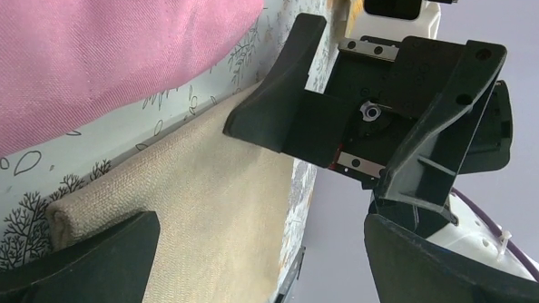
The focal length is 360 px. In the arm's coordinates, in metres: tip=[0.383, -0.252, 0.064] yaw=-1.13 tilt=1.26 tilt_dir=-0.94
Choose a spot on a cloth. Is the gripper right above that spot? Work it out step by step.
Cloth: pixel (84, 36)
Spot straight below the gripper: (169, 199)
Offset right in the image ≈ -0.032 m
Offset up in the image ≈ 0.084 m
Image right, in the arm's axes = (cos(yaw), sin(yaw)) = (cos(-1.13), sin(-1.13)) = (0.427, -0.904)
Image up, in the arm's axes = (-sin(yaw), cos(yaw)) = (0.904, 0.427)
Move = offset right × image right + offset up × image up = -0.032 × (0.427, -0.904) + 0.084 × (0.904, 0.427) = (0.062, 0.065) m
Goal = tip + move = (0.383, -0.252) + (0.062, 0.065) = (0.445, -0.187) m
Length of the move = √(0.062² + 0.065²) = 0.090 m
Lined up (within 0.02 m)? 0.090 ≥ 0.02, so no
